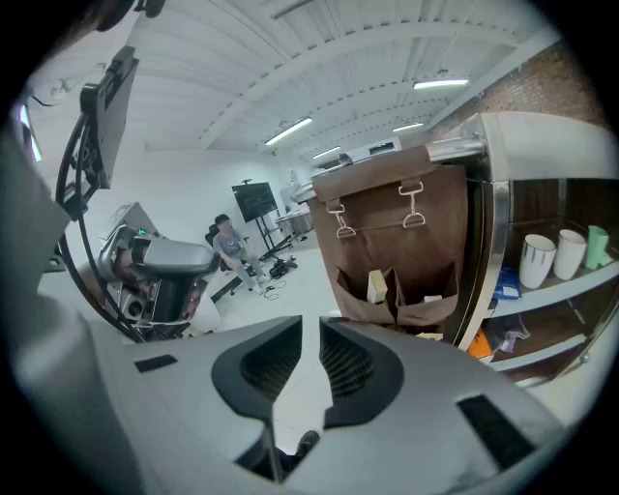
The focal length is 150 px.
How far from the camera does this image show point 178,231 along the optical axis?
1.948 metres

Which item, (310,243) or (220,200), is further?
(310,243)

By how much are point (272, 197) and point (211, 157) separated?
1730 mm

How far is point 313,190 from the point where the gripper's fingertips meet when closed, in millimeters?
183

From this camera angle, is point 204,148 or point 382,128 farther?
point 382,128

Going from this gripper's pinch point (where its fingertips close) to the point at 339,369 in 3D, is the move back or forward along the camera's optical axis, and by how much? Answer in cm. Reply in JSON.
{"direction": "back", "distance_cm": 2.9}

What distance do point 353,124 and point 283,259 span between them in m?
4.416

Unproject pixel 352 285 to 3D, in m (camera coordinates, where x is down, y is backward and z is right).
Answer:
(0.091, -0.311, 0.095)

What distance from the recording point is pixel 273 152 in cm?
408.9

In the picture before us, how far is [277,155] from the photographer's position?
421.4 centimetres

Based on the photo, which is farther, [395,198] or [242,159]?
[242,159]

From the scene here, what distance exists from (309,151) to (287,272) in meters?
4.165

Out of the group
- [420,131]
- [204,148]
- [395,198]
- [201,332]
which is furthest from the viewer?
[420,131]

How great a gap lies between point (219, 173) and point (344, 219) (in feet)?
11.341

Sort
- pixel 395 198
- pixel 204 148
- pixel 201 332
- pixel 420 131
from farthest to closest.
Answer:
pixel 420 131 > pixel 204 148 > pixel 201 332 > pixel 395 198

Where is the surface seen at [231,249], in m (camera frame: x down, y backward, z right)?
(0.084, -2.266, -1.305)

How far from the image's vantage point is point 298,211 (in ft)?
12.884

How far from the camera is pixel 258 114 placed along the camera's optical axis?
225.1 cm

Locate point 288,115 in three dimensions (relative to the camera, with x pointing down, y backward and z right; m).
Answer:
(-2.885, -2.603, -0.470)

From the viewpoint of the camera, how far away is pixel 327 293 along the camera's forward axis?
1.771m

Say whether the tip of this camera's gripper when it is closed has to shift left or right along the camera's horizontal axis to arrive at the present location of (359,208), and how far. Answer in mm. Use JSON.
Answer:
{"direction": "right", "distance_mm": 86}

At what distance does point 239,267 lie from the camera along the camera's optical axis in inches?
88.01

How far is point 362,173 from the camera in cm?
17.3

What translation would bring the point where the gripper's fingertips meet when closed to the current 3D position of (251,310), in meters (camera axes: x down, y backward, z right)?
(0.882, -1.776, -0.811)

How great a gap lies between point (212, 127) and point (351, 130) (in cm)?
377.3

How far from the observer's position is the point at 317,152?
447.0 centimetres

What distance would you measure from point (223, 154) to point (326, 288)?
3575 millimetres
